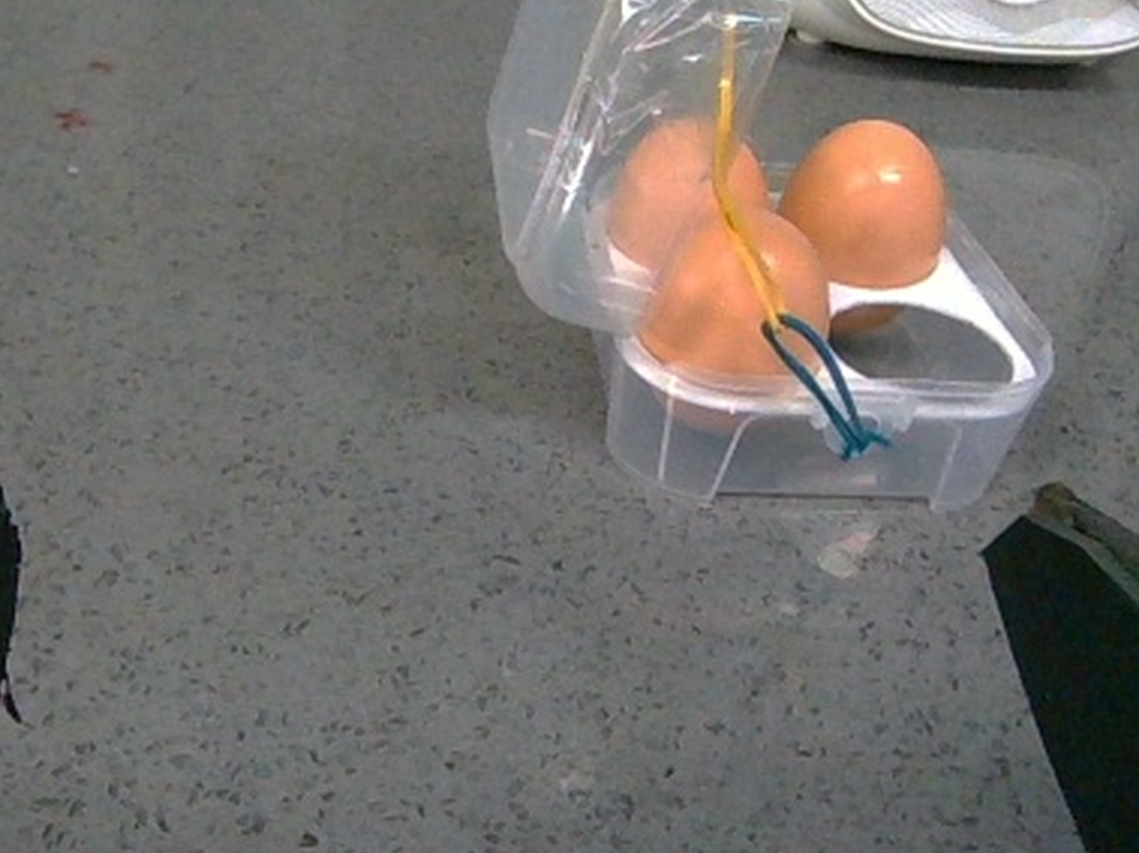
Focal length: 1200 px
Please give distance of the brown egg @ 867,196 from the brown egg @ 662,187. About 2.9 inches
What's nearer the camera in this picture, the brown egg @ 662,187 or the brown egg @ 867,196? The brown egg @ 662,187
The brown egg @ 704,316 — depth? About 10.1 inches
